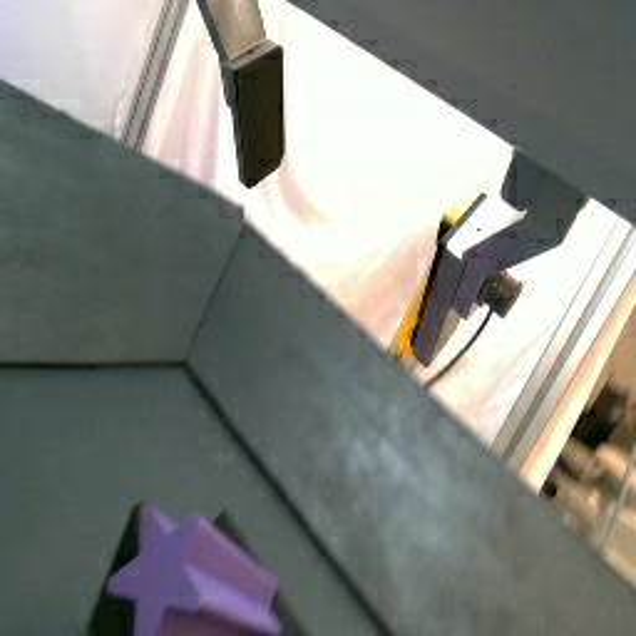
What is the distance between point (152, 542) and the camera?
17.0cm

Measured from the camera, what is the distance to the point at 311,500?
1.429ft

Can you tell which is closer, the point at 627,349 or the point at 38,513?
the point at 38,513

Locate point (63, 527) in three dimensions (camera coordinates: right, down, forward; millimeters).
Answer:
(-179, 113, 279)

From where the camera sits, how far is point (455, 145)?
586mm

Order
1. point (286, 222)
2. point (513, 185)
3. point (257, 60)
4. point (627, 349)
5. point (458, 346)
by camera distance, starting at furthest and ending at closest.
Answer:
point (627, 349), point (286, 222), point (458, 346), point (257, 60), point (513, 185)

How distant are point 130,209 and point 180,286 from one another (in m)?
0.10

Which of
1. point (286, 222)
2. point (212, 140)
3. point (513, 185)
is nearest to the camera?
point (513, 185)

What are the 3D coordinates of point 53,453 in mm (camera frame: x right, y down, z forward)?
(-212, 82, 318)

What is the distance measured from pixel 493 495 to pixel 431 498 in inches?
2.82

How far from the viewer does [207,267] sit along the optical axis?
575mm

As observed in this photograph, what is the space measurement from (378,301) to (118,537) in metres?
0.45

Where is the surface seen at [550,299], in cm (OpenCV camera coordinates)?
(32.8, -2.2, 52.8)

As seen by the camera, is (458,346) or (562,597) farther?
(458,346)

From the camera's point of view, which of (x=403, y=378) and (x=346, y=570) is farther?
(x=403, y=378)

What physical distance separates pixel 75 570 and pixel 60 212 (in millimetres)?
274

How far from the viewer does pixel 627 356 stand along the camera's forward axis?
3.40 m

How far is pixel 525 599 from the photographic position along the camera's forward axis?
388mm

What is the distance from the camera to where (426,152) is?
1.991 ft

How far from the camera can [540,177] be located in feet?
0.28

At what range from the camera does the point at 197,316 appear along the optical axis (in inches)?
21.73

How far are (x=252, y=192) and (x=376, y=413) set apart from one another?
432 mm

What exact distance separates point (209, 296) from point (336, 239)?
0.23 meters
